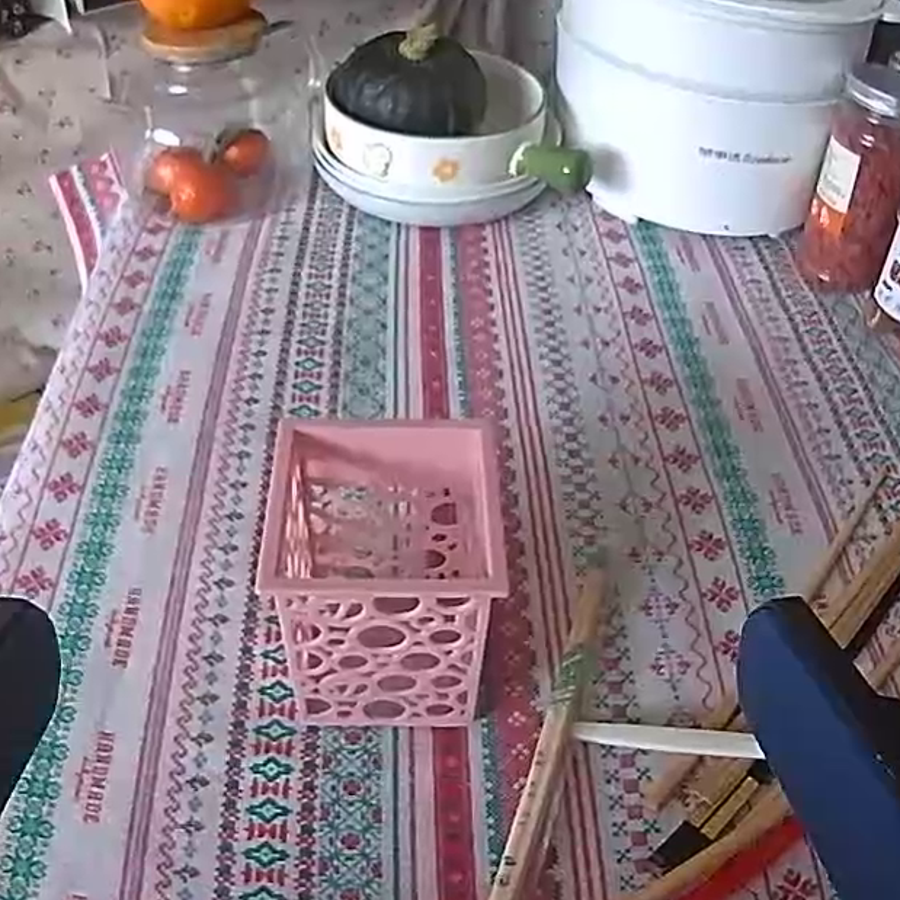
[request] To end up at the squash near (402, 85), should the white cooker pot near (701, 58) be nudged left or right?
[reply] Left
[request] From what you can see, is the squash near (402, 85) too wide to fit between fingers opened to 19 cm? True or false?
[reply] False
